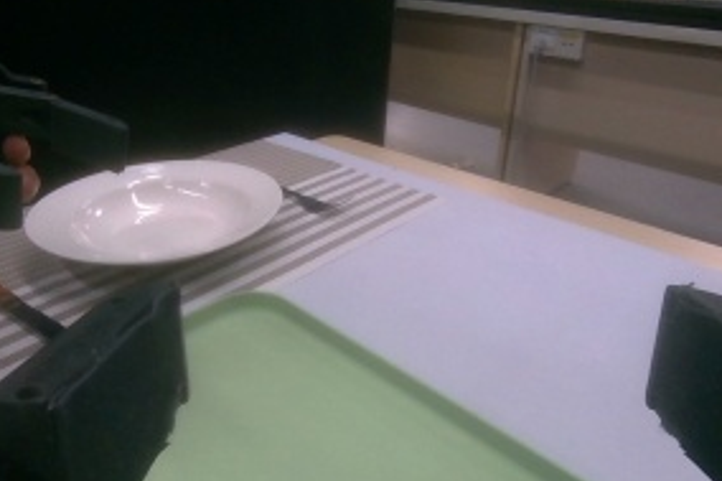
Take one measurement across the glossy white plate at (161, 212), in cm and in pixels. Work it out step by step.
True size: about 20.8 cm
Edges: (26, 229), (281, 197)
Apparent size = sqrt((281 - 26)^2 + (229 - 197)^2) = 257 px
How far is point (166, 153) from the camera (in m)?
0.752
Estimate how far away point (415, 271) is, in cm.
46.6
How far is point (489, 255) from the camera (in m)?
0.491
